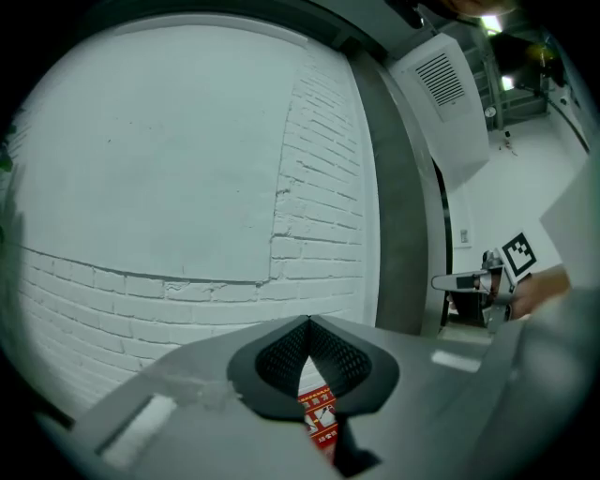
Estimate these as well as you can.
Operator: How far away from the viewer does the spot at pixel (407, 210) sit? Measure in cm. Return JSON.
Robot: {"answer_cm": 46.2}
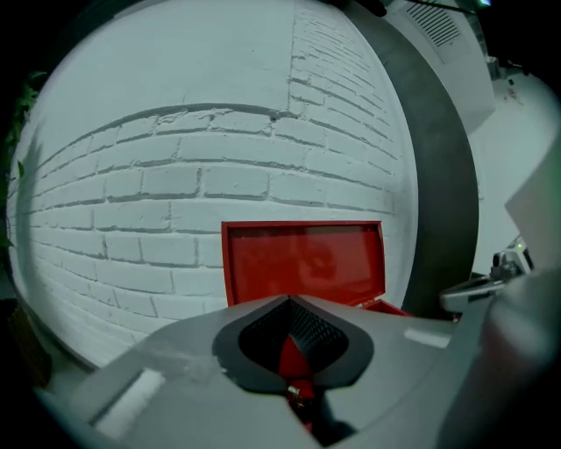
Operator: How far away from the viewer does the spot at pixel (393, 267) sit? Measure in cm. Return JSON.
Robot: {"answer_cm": 34.2}
